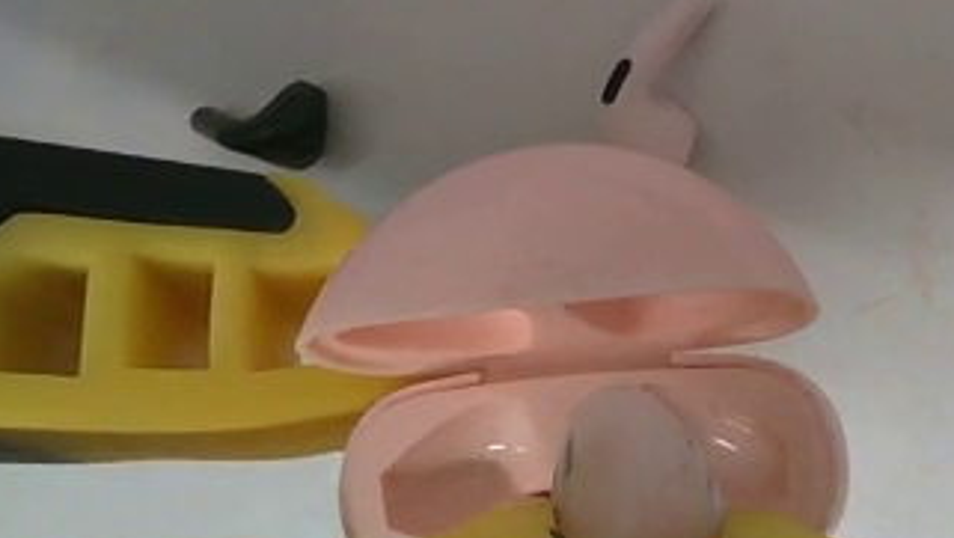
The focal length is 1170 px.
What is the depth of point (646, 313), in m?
0.103
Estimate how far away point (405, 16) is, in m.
0.212
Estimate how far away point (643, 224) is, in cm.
10.1
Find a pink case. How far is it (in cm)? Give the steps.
Pixel: (554, 271)
Endpoints: (320, 363), (797, 329)
Apparent size = sqrt((797 - 320)**2 + (363 - 329)**2) = 478 px
Physical size ~ 4.4 cm
Depth = focal length * physical size / apparent size = 1170 * 4.4 / 478 = 10.8 cm
